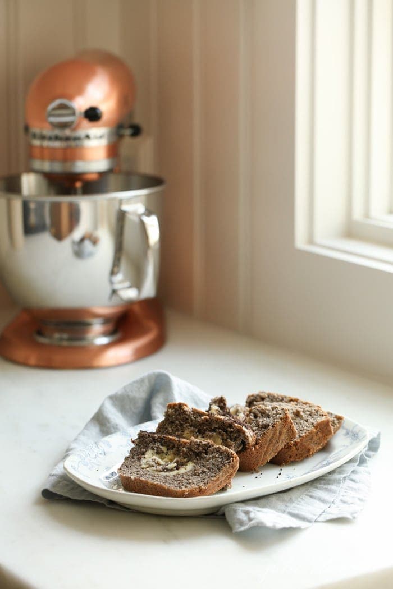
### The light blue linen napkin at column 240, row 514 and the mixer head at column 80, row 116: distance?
64.2 centimetres

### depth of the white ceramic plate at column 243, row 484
123.8 centimetres

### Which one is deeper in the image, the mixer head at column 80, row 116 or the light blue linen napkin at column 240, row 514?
the mixer head

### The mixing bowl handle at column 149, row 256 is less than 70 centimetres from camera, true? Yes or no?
no

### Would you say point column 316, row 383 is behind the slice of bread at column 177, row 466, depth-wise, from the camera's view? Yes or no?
yes

